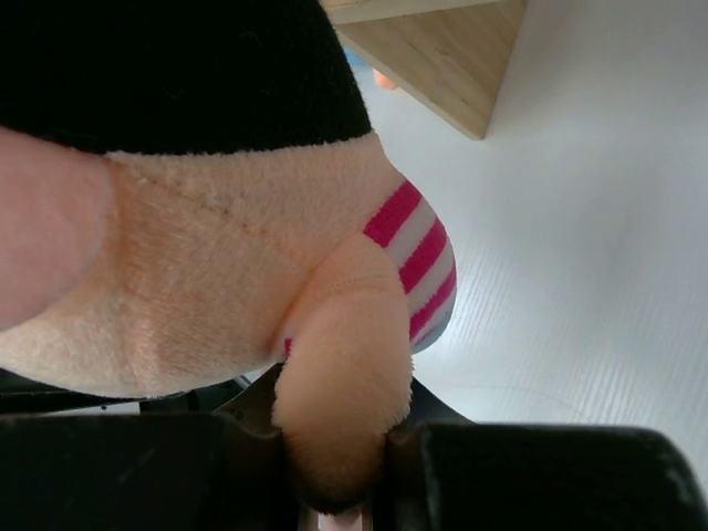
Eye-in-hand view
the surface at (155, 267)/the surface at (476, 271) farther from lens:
The surface at (476, 271).
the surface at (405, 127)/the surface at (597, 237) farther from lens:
The surface at (405, 127).
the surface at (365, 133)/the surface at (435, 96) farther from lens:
The surface at (435, 96).
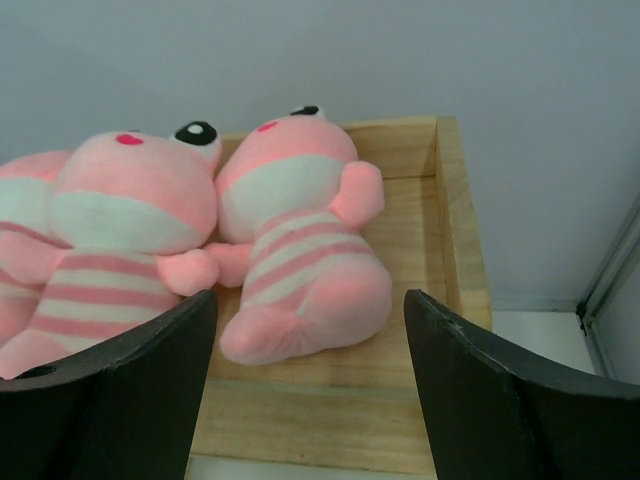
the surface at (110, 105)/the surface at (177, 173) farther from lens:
The surface at (110, 105).
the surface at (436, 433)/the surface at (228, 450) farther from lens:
The surface at (228, 450).
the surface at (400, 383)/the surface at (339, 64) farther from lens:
The surface at (339, 64).
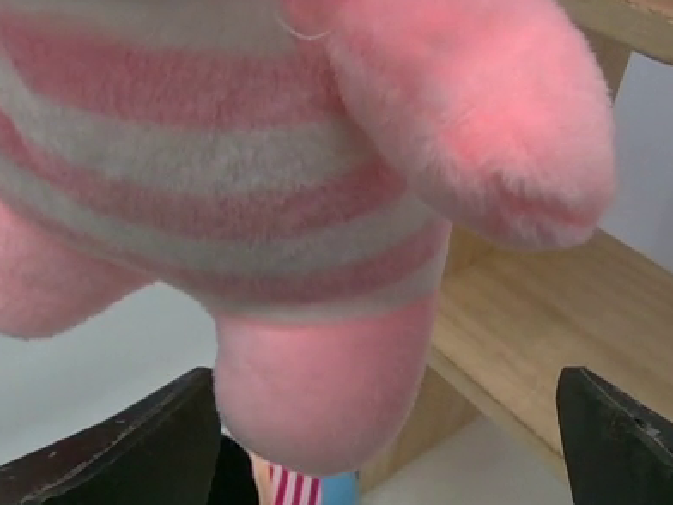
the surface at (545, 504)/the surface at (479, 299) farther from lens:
The surface at (545, 504).
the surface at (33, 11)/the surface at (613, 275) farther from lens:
The surface at (613, 275).
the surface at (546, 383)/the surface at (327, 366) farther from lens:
The surface at (546, 383).
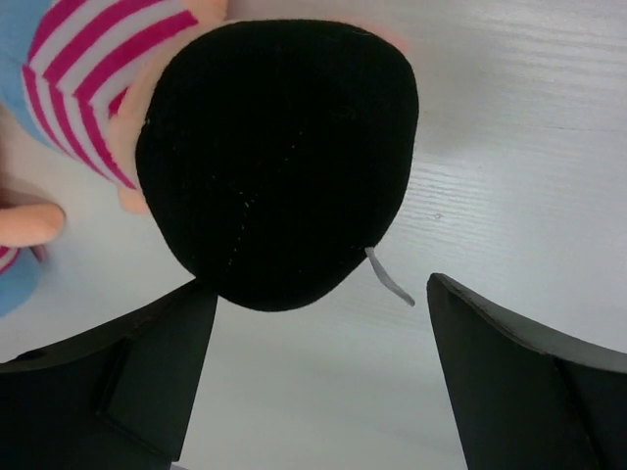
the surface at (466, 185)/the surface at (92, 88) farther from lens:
The surface at (466, 185).
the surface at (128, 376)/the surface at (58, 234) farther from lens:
The surface at (58, 234).
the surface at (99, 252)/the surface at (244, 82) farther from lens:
The surface at (99, 252).
